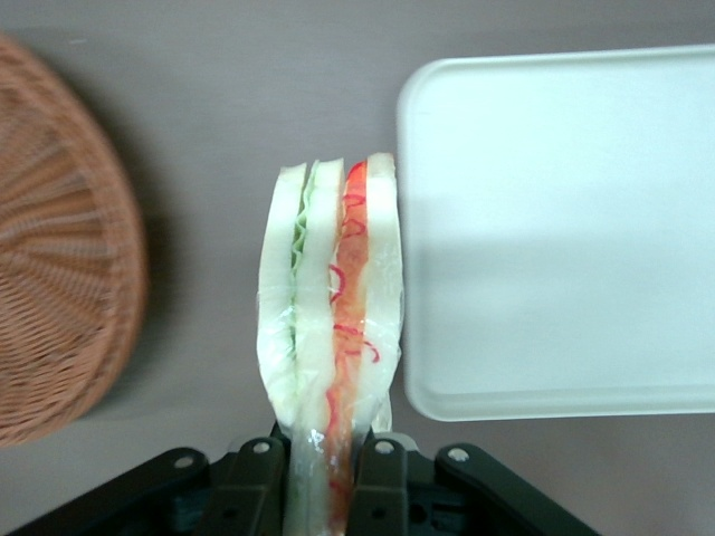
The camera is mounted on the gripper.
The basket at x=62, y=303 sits 32.3 cm from the camera.
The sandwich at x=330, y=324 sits 13.4 cm from the camera.
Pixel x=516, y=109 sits 29.8 cm from the camera.
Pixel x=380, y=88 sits 29.9 cm from the camera.
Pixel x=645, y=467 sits 36.2 cm from the camera.
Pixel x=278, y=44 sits 29.3 cm from the camera.
